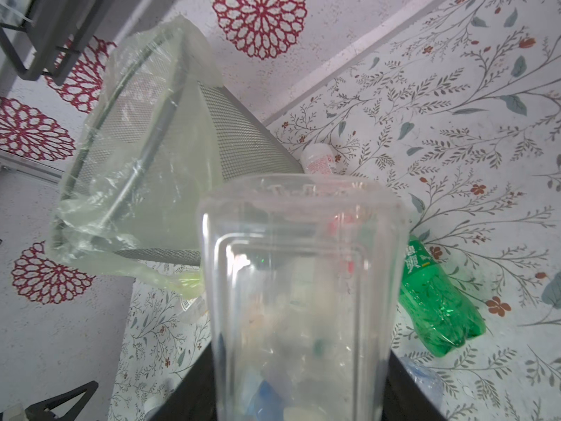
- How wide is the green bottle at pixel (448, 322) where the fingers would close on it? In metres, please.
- 0.052 m
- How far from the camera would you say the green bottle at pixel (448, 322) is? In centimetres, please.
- 22.4 cm
